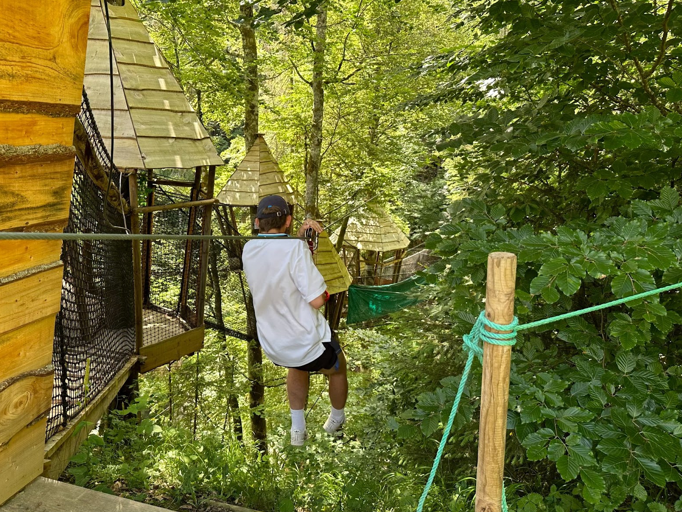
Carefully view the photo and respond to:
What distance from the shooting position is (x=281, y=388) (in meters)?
14.1

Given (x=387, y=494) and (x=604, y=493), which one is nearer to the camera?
(x=604, y=493)

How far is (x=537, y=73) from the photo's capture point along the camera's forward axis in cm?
354

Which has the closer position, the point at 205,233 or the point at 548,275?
the point at 548,275

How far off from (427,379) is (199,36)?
684 cm

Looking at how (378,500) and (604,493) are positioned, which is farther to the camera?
(378,500)

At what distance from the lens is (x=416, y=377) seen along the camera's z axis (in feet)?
18.1

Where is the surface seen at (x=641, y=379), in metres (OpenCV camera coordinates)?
(1.08, 0.44, 1.76)

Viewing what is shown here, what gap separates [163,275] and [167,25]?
21.1 feet

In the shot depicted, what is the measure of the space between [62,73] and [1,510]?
4.37ft

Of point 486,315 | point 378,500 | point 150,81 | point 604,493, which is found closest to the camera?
point 486,315

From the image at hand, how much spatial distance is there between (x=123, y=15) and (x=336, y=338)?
4444mm

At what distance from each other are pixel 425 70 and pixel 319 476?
373cm

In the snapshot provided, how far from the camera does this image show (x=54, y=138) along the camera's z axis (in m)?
1.55

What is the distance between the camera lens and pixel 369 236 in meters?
15.5

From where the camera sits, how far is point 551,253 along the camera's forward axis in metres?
1.76

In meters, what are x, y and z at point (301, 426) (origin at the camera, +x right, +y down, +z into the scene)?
(-0.31, 1.33, 3.86)

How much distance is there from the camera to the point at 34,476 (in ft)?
5.48

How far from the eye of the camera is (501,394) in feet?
4.31

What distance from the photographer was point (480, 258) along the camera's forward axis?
1.98m

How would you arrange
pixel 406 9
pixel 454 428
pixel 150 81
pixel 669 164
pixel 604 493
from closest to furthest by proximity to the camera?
pixel 604 493, pixel 454 428, pixel 669 164, pixel 150 81, pixel 406 9

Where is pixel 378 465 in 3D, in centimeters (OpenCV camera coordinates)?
(37, 211, 498)

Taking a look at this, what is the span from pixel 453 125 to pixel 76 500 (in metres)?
2.38
